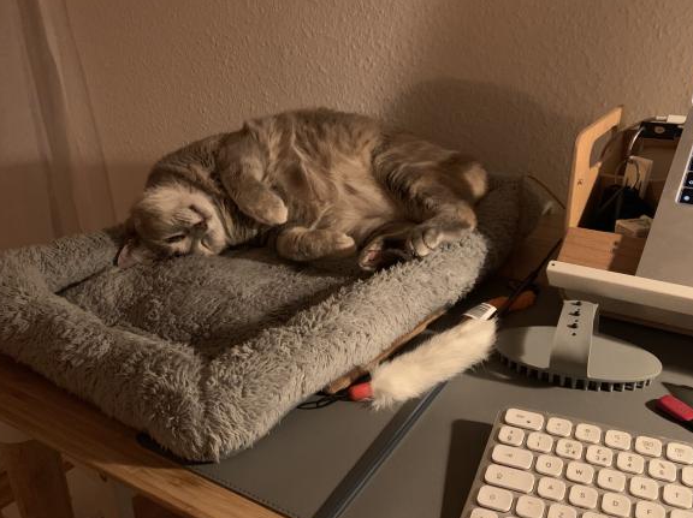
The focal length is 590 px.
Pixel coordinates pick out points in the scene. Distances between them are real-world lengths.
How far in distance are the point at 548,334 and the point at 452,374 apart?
158 mm

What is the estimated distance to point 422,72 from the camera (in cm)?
120

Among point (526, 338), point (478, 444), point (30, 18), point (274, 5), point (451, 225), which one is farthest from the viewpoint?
point (30, 18)

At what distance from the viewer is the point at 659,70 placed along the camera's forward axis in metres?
0.96

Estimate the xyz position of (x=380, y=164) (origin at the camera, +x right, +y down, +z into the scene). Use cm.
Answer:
(7, -18, 112)

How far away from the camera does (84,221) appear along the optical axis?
1911 mm

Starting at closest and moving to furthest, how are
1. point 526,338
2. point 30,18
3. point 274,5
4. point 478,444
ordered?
point 478,444, point 526,338, point 274,5, point 30,18

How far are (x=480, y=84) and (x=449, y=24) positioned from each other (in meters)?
0.13

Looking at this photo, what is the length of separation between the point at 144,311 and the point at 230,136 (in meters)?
0.48

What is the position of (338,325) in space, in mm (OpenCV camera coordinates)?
(-9, 77, 687)

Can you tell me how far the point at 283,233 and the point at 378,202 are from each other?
19 cm

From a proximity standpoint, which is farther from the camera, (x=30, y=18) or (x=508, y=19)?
(x=30, y=18)

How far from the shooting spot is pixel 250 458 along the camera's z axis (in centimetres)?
59

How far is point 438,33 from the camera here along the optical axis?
1.15 meters

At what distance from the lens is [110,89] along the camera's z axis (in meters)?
1.76

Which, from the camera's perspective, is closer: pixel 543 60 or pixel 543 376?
pixel 543 376

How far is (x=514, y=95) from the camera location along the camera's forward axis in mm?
1113

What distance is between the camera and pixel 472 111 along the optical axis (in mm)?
1174

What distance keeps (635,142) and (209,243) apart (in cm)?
77

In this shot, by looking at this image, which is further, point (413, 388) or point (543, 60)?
point (543, 60)

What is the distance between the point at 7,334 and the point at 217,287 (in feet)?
0.91

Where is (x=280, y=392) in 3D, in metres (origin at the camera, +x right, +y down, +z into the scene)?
(-0.07, 0.14, 0.61)

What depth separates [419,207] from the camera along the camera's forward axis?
1.05 m
